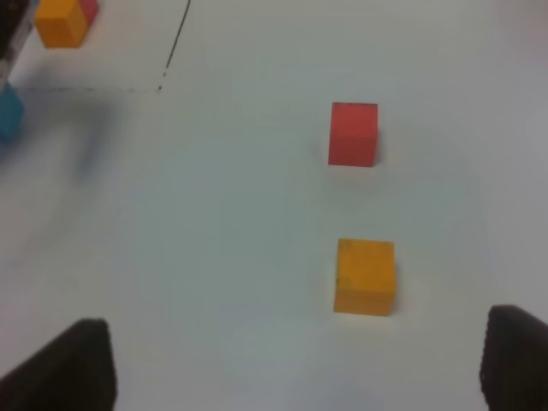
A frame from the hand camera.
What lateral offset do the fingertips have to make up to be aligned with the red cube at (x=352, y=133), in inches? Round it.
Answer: right 3 in
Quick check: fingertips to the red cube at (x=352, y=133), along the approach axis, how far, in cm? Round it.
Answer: approx. 33 cm
